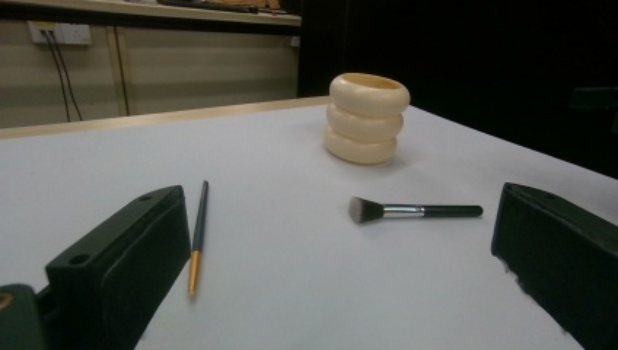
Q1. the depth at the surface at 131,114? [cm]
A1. 144.3 cm

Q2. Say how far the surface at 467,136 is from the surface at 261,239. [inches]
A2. 18.2 in

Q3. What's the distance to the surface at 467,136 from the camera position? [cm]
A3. 56.6 cm

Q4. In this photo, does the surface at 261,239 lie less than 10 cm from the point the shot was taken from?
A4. no

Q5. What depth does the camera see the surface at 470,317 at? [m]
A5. 0.219 m

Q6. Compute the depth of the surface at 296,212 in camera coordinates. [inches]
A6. 11.9 in

